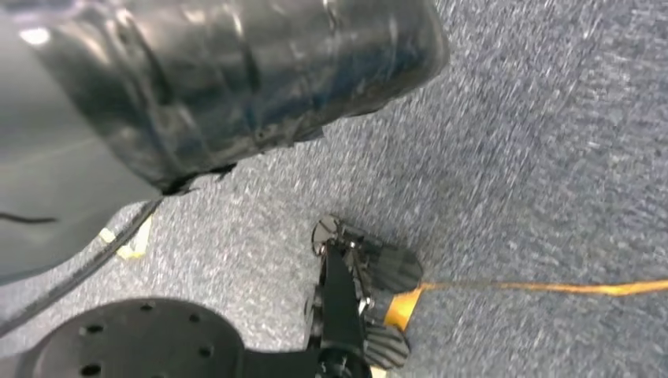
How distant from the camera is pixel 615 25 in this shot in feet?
0.716
